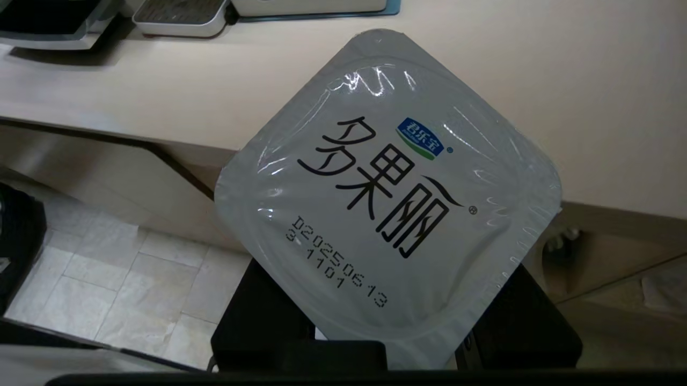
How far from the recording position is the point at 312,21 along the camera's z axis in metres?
0.61

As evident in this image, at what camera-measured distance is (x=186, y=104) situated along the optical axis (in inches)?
23.01

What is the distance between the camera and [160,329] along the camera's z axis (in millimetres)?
1348

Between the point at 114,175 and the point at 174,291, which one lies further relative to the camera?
the point at 174,291

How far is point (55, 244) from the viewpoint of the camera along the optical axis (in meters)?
1.61

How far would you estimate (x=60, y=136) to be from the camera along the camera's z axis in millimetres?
668

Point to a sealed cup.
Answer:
(386, 198)

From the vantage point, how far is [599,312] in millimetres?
849

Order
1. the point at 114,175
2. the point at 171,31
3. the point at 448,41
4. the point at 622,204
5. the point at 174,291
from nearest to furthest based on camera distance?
the point at 622,204 → the point at 448,41 → the point at 171,31 → the point at 114,175 → the point at 174,291

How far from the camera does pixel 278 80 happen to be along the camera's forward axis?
567 millimetres

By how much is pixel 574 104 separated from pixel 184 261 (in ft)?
4.66

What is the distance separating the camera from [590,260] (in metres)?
0.70

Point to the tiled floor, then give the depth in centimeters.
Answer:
[123, 289], 144.7 centimeters

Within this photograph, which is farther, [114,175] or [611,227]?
[114,175]

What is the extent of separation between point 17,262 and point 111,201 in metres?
0.78

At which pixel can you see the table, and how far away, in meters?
(536, 80), 0.472 meters

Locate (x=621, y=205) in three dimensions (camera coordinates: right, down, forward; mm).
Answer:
(304, 11, 383)

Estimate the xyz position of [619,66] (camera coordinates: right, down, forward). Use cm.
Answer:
(36.0, -16.9, 45.6)

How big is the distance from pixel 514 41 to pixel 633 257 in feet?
1.29

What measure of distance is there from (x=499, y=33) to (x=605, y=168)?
0.823ft
